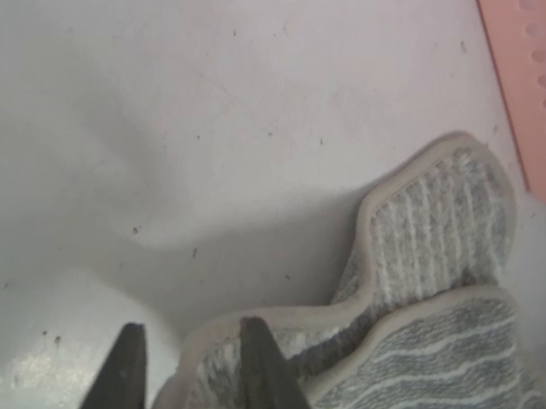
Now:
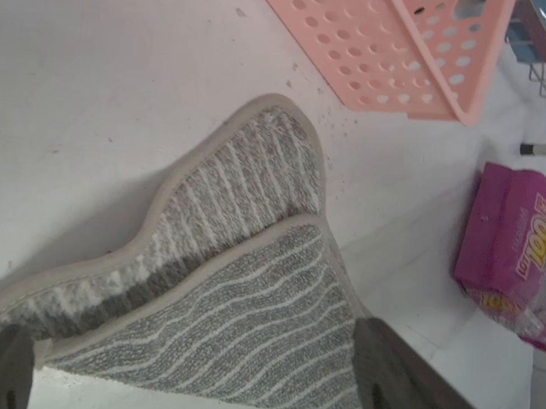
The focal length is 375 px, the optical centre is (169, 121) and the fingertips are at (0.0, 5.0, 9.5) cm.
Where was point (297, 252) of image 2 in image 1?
[482, 332]
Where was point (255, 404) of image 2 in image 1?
out of view
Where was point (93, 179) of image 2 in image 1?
[295, 179]
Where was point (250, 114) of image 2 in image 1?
[446, 150]
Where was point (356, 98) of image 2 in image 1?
out of view
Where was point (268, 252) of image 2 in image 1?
[444, 324]
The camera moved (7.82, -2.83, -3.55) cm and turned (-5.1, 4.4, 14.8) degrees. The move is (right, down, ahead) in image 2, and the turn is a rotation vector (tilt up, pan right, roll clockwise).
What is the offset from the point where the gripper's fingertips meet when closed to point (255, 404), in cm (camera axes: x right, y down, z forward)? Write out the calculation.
In image 1: out of view, so can't triangulate
Depth by eye ≈ 24.9 cm
Right of the camera ≈ 5.7 cm
Down from the camera ≈ 17.7 cm
Offset = (right, down, depth) - fingertips = (5.7, 17.7, 24.9) - (0.0, 5.0, 9.5) = (5.7, 12.7, 15.4) cm
Would closing now pinch that exact spot? no
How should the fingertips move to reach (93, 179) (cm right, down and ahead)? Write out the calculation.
In image 1: (295, 179)
Lens distortion: small
With the camera's turn undone = (295, 179) rotated by (5.1, -4.4, -14.8) degrees = (269, 115)
Shift in x = 269 - 93 = 176 px
Pixels from centre = 269 - 169 = 100 px
Depth = (focal length · move right - pixels from centre · move ahead) / shift = (375 · 7.82 - 100 · (-3.55)) / 176 = (2932.5 - (-355)) / 176 = 3287.5 / 176 = 18.7 cm
Right of the camera ≈ -3.8 cm
Down from the camera ≈ 2.7 cm
Offset = (right, down, depth) - fingertips = (-3.8, 2.7, 18.7) - (0.0, 5.0, 9.5) = (-3.8, -2.3, 9.2) cm
Would closing now pinch that exact spot? no
